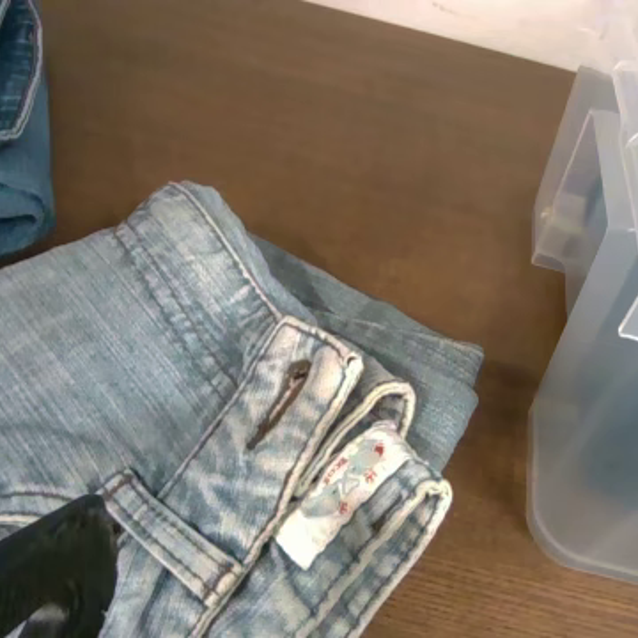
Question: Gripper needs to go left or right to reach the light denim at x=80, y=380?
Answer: left

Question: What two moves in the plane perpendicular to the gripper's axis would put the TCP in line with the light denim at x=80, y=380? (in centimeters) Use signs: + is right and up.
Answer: -10.5, -2.9

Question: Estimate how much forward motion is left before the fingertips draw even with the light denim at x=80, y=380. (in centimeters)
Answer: 9.1

